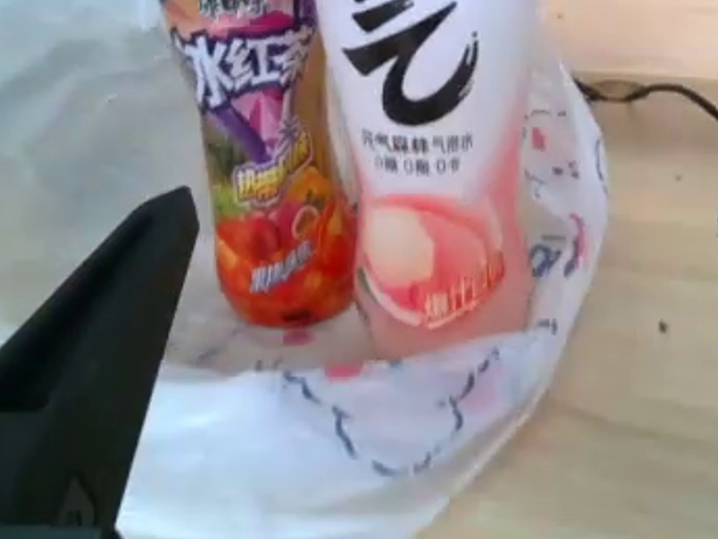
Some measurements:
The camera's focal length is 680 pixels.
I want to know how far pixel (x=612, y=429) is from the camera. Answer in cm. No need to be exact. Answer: Pixel (x=612, y=429) sits about 23 centimetres away.
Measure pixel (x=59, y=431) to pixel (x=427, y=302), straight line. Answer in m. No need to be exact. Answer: Just about 0.15 metres.
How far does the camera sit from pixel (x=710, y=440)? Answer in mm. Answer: I'd say 225 millimetres.
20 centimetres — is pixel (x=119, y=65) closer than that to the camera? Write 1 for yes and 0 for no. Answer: 0
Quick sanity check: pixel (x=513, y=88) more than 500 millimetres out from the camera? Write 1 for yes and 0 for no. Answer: 0
